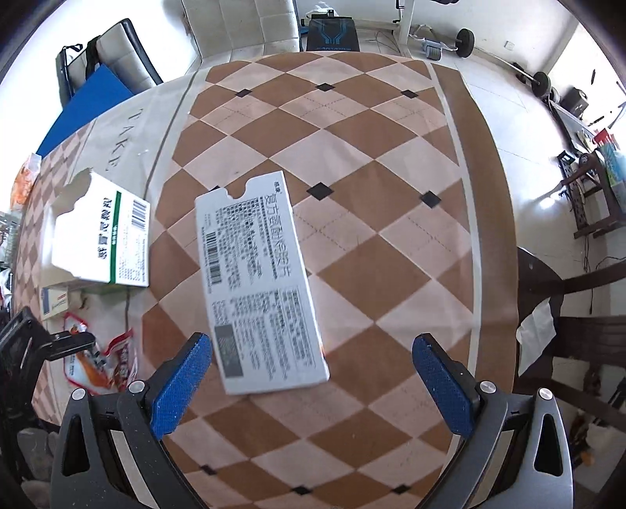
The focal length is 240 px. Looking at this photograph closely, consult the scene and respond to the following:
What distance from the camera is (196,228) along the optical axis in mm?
180

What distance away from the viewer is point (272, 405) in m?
0.156

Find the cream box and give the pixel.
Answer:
[55,302]

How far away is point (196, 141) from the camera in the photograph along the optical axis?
7.82 inches

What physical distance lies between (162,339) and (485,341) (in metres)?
0.266

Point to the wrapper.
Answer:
(102,364)

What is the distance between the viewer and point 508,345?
0.476ft

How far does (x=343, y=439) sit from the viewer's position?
0.485ft

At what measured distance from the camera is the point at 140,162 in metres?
0.204

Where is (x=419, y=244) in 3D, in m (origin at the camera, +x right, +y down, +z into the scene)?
(0.080, -0.016, 0.165)

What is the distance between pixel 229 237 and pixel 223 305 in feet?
0.166

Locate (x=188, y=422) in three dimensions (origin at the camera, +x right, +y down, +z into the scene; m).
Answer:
(-0.107, 0.136, 0.157)

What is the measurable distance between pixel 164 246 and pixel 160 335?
0.255 feet

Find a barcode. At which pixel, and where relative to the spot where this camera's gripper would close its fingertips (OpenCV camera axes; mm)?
(213,258), offset (-76, -42, 43)

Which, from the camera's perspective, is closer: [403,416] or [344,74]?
[403,416]

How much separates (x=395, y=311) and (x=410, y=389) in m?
0.061

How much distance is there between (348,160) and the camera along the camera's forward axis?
0.589ft

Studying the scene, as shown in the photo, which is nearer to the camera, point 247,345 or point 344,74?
point 247,345

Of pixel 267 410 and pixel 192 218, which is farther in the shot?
pixel 192 218

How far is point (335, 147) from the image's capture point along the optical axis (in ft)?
0.598
